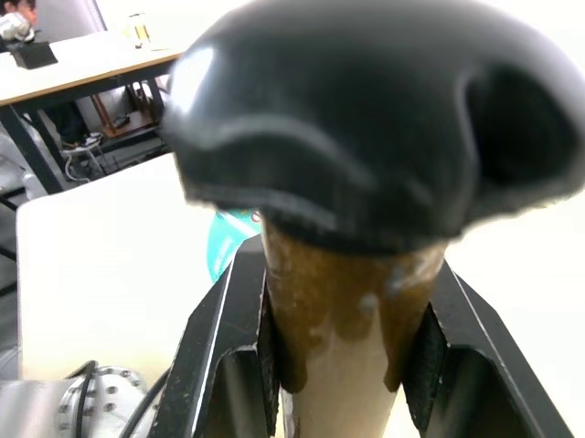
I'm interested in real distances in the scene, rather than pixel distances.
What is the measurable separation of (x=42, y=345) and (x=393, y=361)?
1.464 ft

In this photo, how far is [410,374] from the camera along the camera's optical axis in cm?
6.7

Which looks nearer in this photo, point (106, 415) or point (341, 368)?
point (341, 368)

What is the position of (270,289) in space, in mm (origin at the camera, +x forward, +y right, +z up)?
(60, -4, -12)

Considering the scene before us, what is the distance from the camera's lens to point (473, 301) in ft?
0.21

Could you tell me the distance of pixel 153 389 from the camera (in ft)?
0.80

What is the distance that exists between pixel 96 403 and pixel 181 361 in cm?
26.5

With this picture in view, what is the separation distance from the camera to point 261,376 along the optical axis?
0.189 ft

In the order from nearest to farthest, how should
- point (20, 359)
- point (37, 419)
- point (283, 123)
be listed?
point (283, 123)
point (37, 419)
point (20, 359)

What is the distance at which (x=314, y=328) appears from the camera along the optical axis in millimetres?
57

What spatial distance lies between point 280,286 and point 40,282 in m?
0.53

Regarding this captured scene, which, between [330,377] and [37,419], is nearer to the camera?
[330,377]

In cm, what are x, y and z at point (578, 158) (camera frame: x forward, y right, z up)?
(4.6, 3.7, 0.8)

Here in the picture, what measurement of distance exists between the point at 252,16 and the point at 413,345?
6.1cm

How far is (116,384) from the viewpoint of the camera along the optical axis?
26.9 centimetres

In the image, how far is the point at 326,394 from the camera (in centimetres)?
6.5

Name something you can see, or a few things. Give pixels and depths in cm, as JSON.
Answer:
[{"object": "amber barrel", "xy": [346, 338], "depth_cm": 5.7}]

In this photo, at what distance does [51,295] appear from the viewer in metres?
0.44
